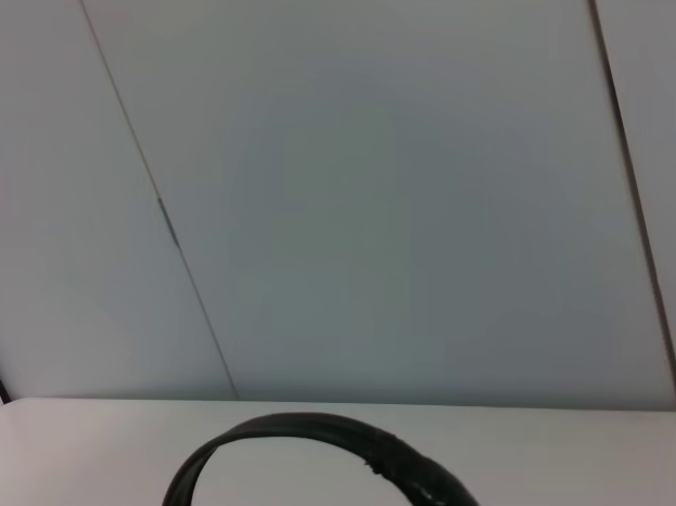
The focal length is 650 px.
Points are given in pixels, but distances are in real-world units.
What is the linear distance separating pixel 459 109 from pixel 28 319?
23.53 inches

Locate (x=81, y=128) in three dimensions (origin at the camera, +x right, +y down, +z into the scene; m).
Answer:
(-0.235, -0.115, 0.613)

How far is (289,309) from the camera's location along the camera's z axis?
1.856 ft

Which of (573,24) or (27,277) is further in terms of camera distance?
(27,277)

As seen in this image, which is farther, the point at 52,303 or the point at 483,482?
the point at 52,303

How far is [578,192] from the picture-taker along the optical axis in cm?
39.5

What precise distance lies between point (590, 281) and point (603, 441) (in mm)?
96

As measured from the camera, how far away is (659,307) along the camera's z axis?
0.395 metres

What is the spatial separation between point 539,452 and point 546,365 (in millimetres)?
72

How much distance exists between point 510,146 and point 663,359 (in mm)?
161

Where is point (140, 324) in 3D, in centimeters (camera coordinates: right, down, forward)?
(-20.2, 7.3, 67.9)

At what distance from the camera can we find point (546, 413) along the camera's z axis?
17.27 inches

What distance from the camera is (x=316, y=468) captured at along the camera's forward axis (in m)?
0.459

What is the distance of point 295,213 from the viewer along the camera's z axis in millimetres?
521

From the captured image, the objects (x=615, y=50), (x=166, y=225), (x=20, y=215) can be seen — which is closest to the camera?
(x=615, y=50)

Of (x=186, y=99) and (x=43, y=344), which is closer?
(x=186, y=99)

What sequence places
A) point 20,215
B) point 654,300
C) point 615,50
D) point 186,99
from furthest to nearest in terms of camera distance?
point 20,215
point 186,99
point 654,300
point 615,50

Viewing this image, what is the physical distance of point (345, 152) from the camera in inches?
18.65

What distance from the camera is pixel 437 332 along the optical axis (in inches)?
19.32

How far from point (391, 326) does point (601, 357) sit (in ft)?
0.511

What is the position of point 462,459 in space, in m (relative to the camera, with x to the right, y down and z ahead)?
(0.079, 0.131, 0.415)

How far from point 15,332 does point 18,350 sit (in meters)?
0.028

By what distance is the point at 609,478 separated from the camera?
1.167 ft
